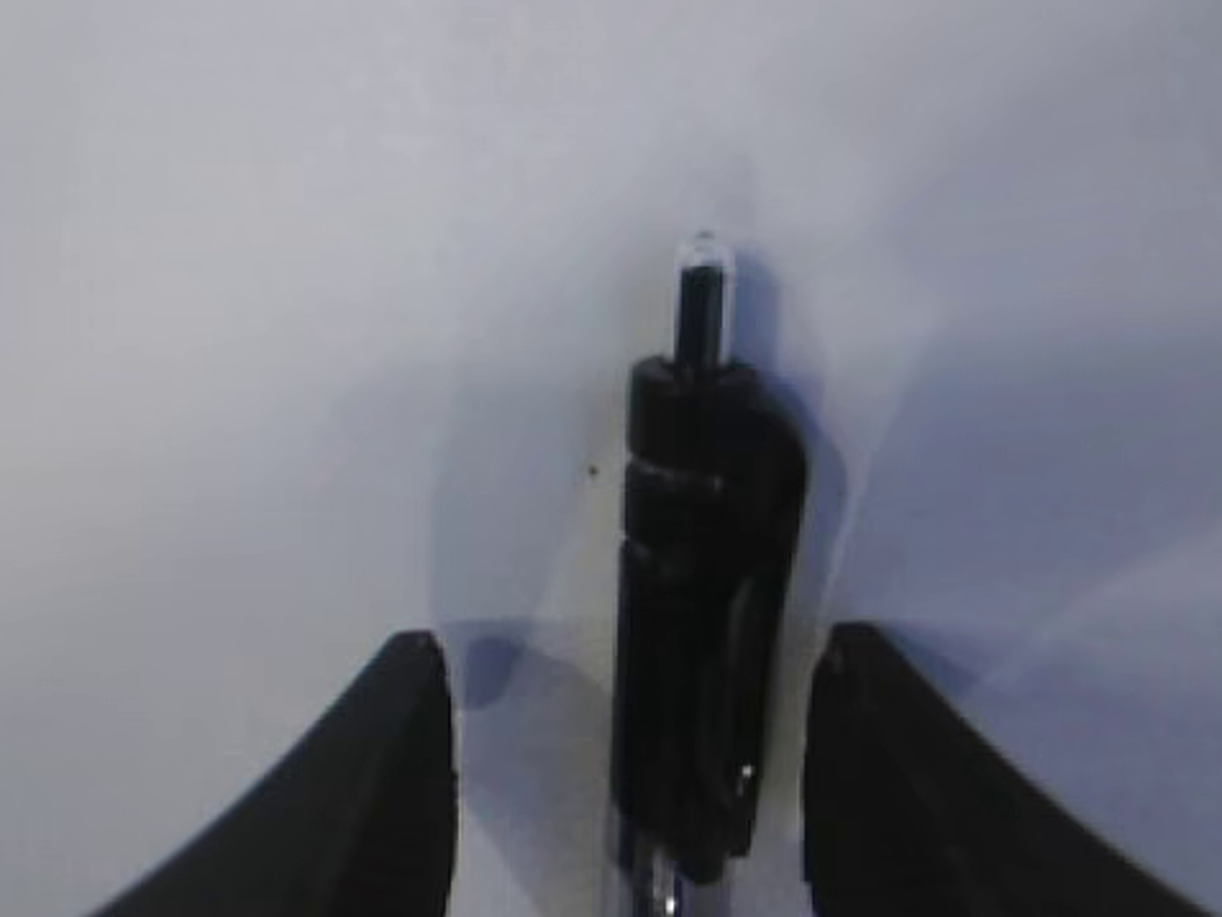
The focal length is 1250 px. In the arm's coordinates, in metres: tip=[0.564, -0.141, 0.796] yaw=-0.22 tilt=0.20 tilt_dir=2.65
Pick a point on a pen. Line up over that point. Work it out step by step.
Pen: at (685, 682)
Going straight down, the gripper lands at: (624, 666)
Offset right in the image ≈ 0.006 m
Offset up in the image ≈ 0.003 m
Image right, in the arm's axes = (cos(yaw), sin(yaw)) = (cos(-0.22), sin(-0.22)) = (0.976, -0.218)
Image up, in the arm's axes = (-sin(yaw), cos(yaw)) = (0.218, 0.976)
Move = offset right · image right + offset up · image up = 0.006 · (0.976, -0.218) + 0.003 · (0.218, 0.976) = (0.007, 0.002) m
New position = tip + move = (0.564, -0.141) + (0.007, 0.002) = (0.571, -0.139) m
Distance to move = √(0.007² + 0.002²) = 0.007 m
Lined up before the move (within 0.02 m)? 0.007 < 0.02, so yes
